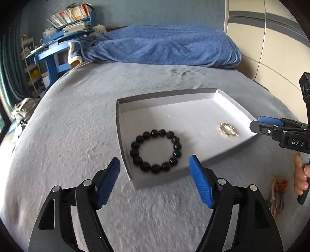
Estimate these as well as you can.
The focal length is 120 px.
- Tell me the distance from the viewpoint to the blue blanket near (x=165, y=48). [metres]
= 0.703
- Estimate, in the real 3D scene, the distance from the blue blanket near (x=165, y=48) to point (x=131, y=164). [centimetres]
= 82.0
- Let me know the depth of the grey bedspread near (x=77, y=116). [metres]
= 0.255
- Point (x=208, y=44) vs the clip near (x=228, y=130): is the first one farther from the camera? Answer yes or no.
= yes
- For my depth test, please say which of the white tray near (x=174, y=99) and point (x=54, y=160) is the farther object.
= white tray near (x=174, y=99)
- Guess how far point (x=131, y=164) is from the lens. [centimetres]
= 16.5
